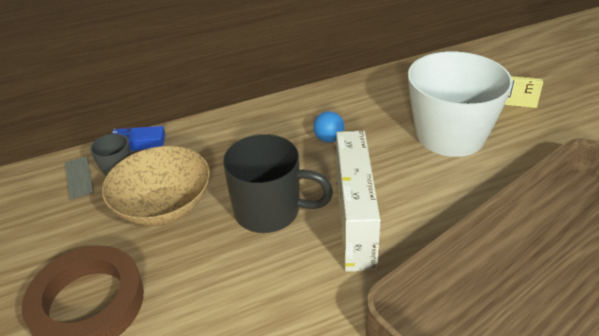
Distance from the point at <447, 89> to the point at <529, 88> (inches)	4.7
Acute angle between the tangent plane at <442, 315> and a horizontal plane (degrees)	0
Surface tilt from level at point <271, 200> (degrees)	88
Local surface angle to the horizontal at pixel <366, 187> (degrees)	0
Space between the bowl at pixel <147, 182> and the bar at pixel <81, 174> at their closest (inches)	1.9
